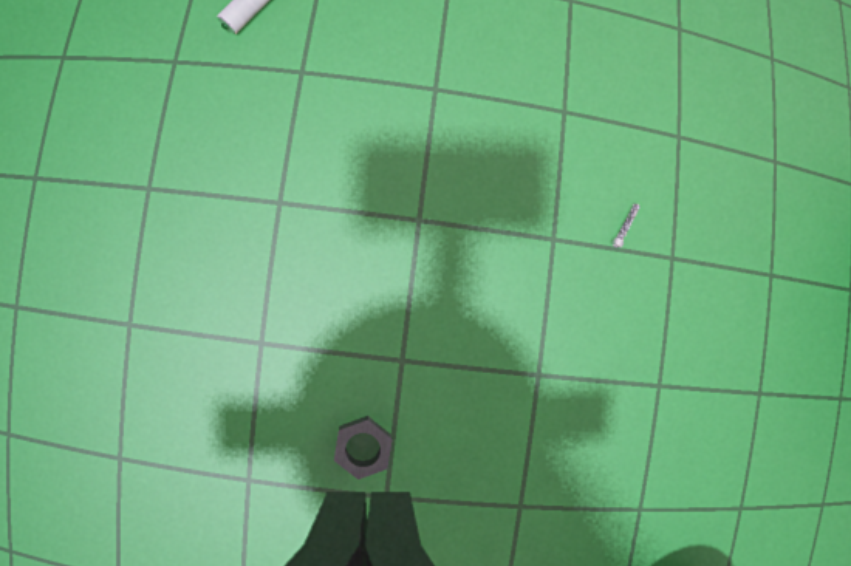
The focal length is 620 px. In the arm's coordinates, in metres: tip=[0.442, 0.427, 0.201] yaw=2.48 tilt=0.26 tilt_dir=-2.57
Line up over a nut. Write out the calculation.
Nut: at (369, 464)
Where the gripper would land: (364, 431)
Offset right in the image ≈ 0.001 m
Offset up in the image ≈ -0.011 m
Image right, in the arm's axes = (cos(yaw), sin(yaw)) = (cos(2.48), sin(2.48)) = (-0.789, 0.614)
Image up, in the arm's axes = (-sin(yaw), cos(yaw)) = (-0.614, -0.789)
Move = offset right × image right + offset up × image up = 0.001 × (-0.789, 0.614) + (-0.011) × (-0.614, -0.789) = (0.006, 0.009) m
Target = tip + move = (0.442, 0.427) + (0.006, 0.009) = (0.448, 0.436) m
Length of the move = √(0.006² + 0.009²) = 0.011 m
Already lined up (within 0.02 m)? 0.011 < 0.02, so yes
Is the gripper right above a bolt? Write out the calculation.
Bolt: at (625, 226)
Where the gripper would land: (364, 431)
Offset right in the image ≈ 0.102 m
Offset up in the image ≈ 0.076 m
Image right, in the arm's axes = (cos(yaw), sin(yaw)) = (cos(2.48), sin(2.48)) = (-0.789, 0.614)
Image up, in the arm's axes = (-sin(yaw), cos(yaw)) = (-0.614, -0.789)
Move = offset right × image right + offset up × image up = 0.102 × (-0.789, 0.614) + 0.076 × (-0.614, -0.789) = (-0.127, 0.003) m
Target = tip + move = (0.442, 0.427) + (-0.127, 0.003) = (0.315, 0.430) m
Length of the move = √((-0.127)² + 0.003²) = 0.127 m
Lined up (within 0.02 m)? 0.127 ≥ 0.02, so no
